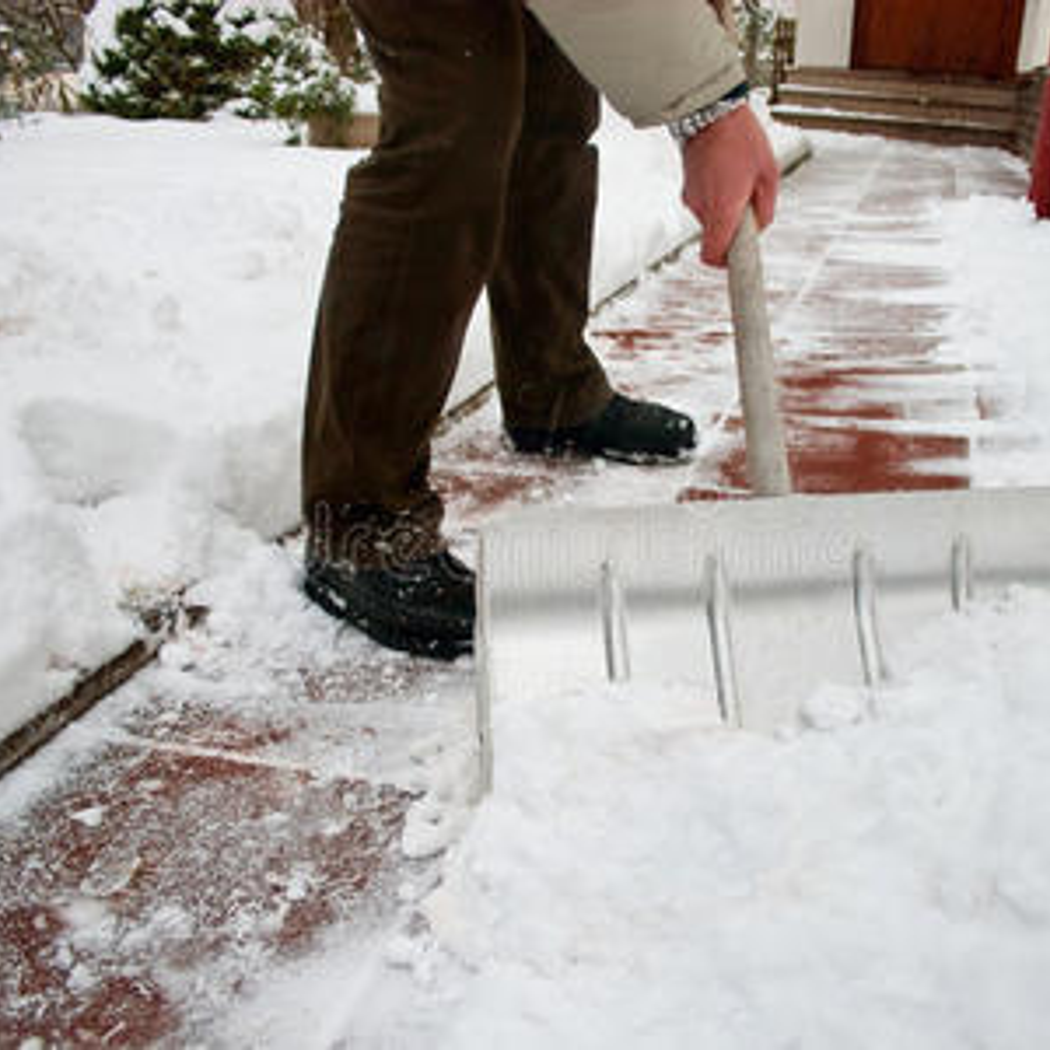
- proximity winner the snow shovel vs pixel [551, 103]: the snow shovel
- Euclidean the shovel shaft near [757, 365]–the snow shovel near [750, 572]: 0.2 meters
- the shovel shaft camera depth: 1.3 meters
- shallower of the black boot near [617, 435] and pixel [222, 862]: pixel [222, 862]
